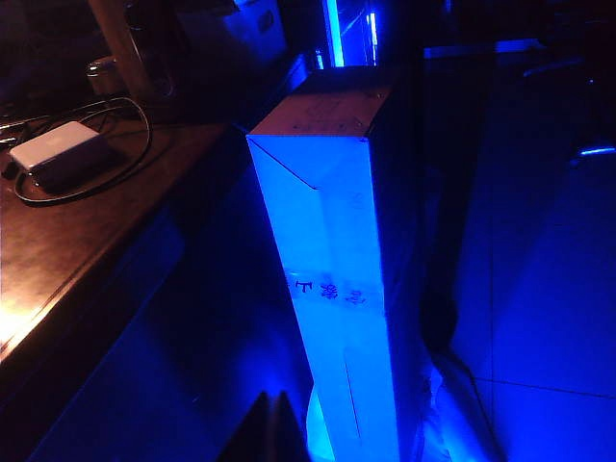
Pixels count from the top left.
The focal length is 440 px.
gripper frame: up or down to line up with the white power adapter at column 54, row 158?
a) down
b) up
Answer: a
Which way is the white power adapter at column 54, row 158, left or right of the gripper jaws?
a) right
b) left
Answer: b
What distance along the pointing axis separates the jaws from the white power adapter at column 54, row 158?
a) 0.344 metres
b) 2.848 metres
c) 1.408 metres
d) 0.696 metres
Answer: a
